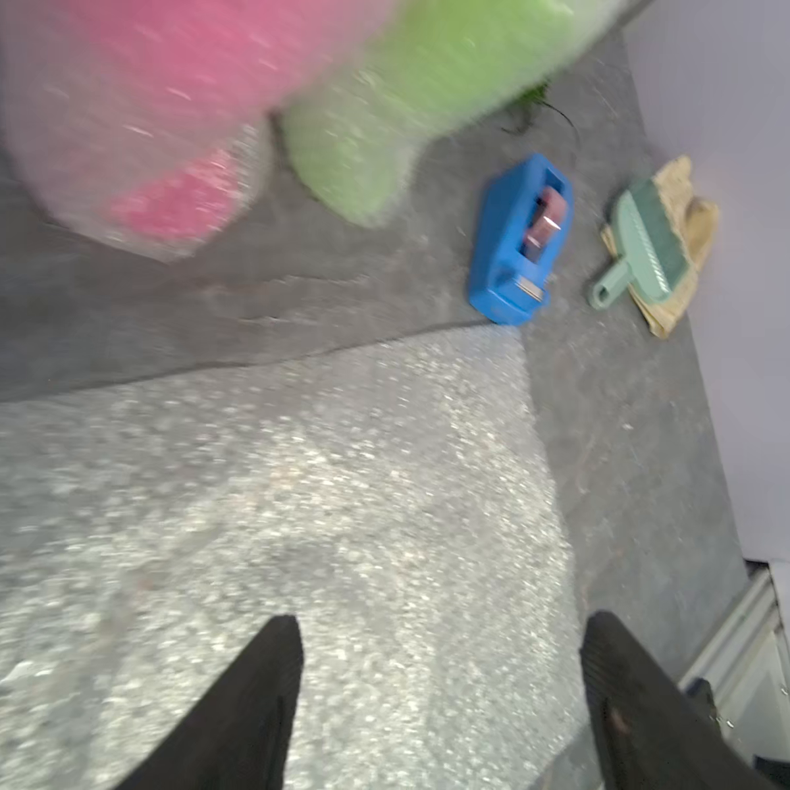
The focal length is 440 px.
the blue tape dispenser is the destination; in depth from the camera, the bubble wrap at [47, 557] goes farther
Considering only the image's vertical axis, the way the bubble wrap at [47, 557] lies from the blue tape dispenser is down.
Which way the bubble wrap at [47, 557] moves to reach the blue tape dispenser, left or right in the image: right.
